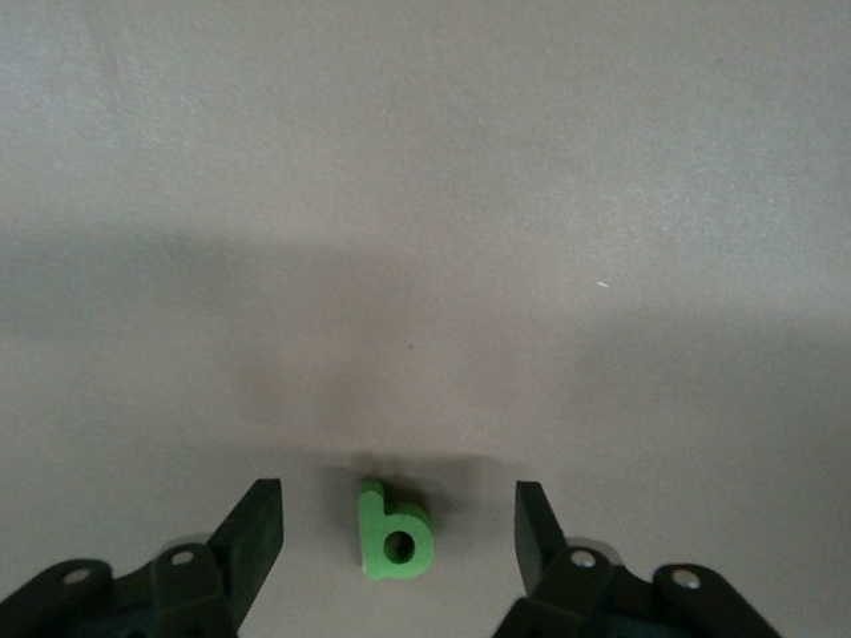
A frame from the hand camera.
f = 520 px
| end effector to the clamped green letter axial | 0.9 centimeters |
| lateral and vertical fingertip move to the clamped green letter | left 0.1 centimeters, down 1.1 centimeters |
